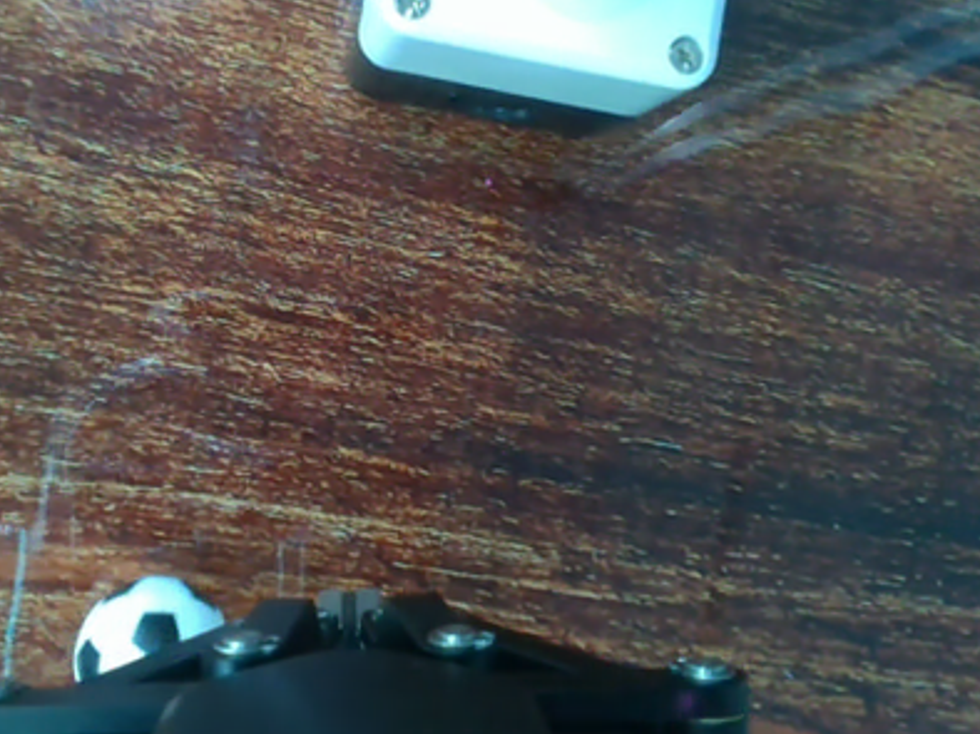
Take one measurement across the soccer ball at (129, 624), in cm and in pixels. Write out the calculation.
True span ≈ 3.0 cm
Endpoints: (76, 646), (198, 596)
Apparent span = √((198 - 76)² + (646 - 596)²) = 132 px
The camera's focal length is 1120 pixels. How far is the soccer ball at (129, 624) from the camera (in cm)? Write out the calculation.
Depth = focal length · true span / apparent span = 1120 · 3.0 / 132 = 25.5 cm
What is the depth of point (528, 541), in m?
0.297
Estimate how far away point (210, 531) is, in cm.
28.6
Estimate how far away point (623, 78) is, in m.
0.233
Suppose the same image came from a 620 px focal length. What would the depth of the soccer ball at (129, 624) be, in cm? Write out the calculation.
Depth = focal length · true span / apparent span = 620 · 3.0 / 132 = 14.1 cm
